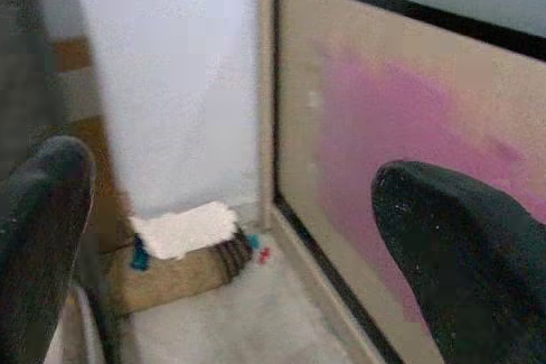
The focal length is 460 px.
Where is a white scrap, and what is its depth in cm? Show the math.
Position in the image: (169, 235)
Endpoints: (143, 240), (234, 222)
Apparent size = sqrt((234 - 143)^2 + (240 - 222)^2) = 93 px
Physical size: about 22.9 cm
Depth = focal length * physical size / apparent size = 460 * 22.9 / 93 = 113.3 cm
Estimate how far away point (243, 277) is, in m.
1.112
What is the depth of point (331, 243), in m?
0.924
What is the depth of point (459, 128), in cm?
53.2
